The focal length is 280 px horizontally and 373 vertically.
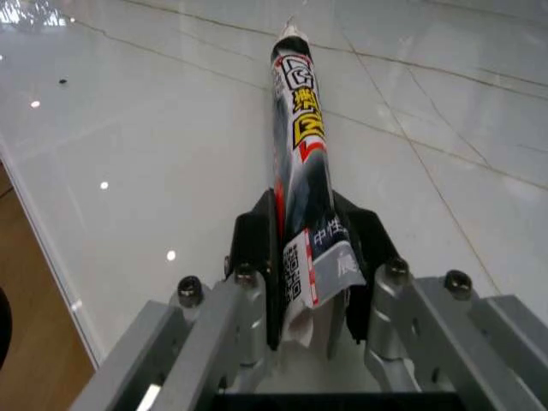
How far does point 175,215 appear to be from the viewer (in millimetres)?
127

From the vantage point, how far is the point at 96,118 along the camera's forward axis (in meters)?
0.176

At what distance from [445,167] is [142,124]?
0.606ft

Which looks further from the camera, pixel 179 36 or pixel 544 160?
pixel 179 36

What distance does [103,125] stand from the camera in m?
0.171

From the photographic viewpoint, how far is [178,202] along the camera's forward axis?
0.435 ft

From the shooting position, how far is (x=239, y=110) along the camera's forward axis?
19.0 centimetres

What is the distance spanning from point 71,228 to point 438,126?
22.0 centimetres

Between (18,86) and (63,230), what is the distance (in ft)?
0.466

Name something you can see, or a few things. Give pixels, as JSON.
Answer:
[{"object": "long dark wrapper", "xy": [301, 168]}]

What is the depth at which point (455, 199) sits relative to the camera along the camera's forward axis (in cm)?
14.3

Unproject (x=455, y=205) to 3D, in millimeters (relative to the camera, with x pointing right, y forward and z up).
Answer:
(93, 139, -1)

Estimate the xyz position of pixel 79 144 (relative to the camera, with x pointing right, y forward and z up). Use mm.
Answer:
(-112, 158, 26)

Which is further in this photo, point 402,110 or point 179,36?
point 179,36

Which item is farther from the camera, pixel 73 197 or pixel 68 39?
pixel 68 39

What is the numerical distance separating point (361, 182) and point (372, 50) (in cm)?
17.5

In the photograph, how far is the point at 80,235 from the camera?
0.117 metres

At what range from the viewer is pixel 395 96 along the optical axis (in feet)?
0.701
